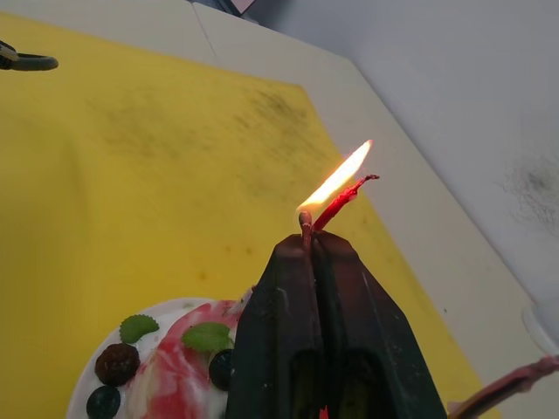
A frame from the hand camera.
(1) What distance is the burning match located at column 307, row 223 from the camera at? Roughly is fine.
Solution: 4 inches.
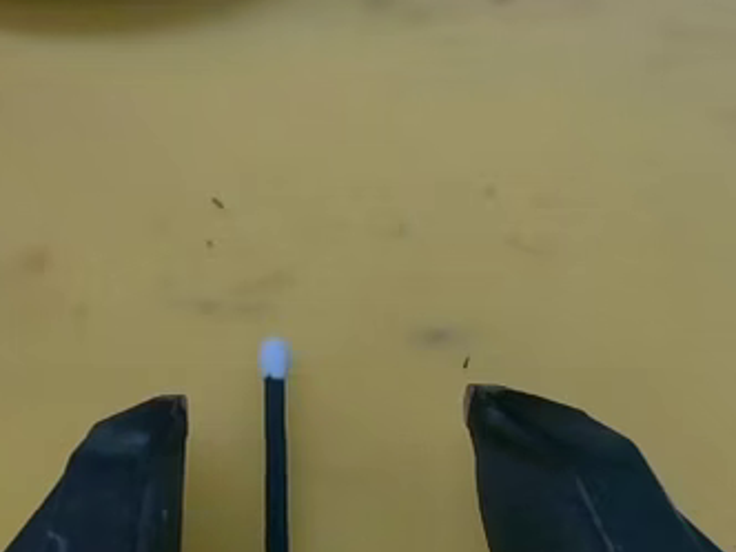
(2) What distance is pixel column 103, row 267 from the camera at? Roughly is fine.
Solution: 5 inches.
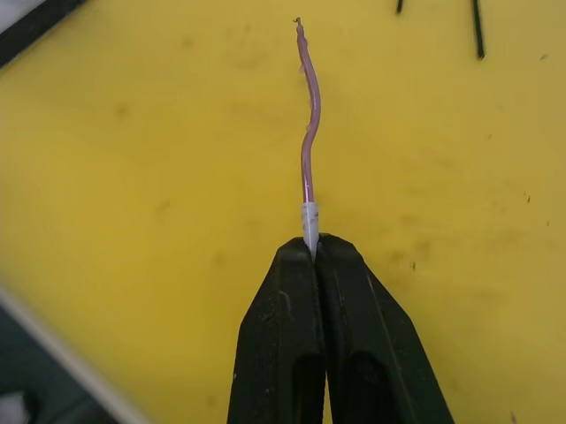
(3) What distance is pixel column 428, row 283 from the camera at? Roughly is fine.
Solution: 5 inches.
